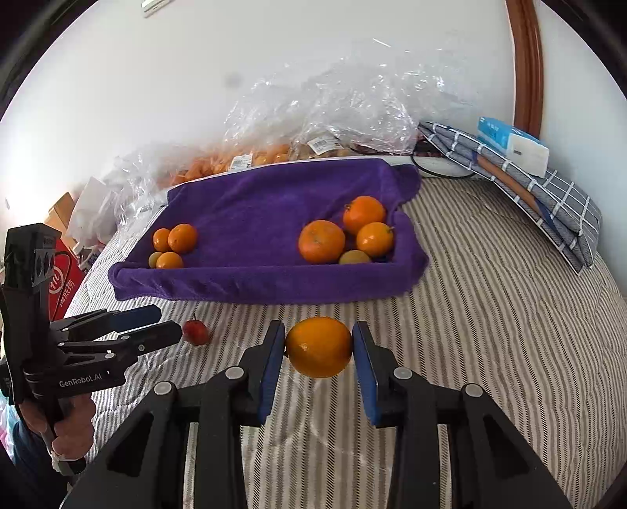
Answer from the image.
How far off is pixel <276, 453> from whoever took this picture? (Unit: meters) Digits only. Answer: 0.122
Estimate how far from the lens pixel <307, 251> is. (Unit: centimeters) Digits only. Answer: 21.0
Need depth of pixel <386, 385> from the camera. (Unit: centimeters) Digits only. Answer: 7.3
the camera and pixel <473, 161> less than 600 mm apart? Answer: yes
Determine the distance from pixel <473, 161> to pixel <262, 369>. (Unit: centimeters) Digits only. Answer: 34.7
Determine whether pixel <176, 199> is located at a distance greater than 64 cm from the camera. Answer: no
